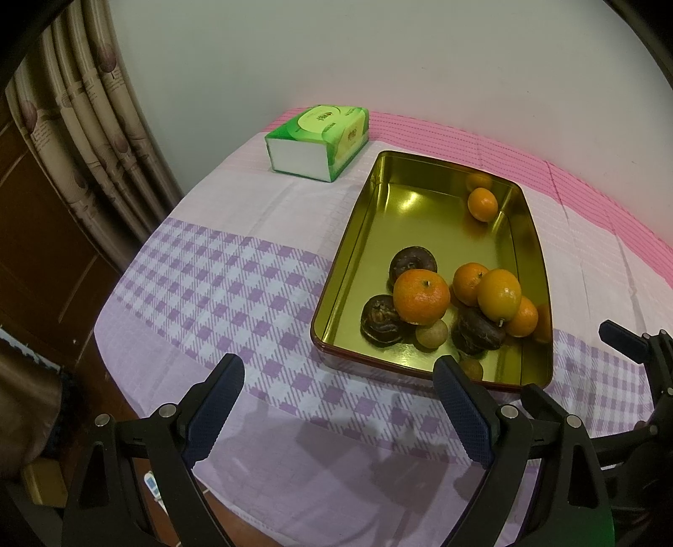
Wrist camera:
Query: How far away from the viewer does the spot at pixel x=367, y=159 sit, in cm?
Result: 33.4 centimeters.
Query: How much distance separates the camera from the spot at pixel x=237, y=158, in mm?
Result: 371 millimeters.
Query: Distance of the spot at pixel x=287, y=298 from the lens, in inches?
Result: 8.7 inches.
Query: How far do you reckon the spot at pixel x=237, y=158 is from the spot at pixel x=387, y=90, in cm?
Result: 31.2 centimeters.
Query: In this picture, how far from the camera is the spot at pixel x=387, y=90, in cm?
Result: 39.0 centimeters.
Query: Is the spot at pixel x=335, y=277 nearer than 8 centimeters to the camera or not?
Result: No.
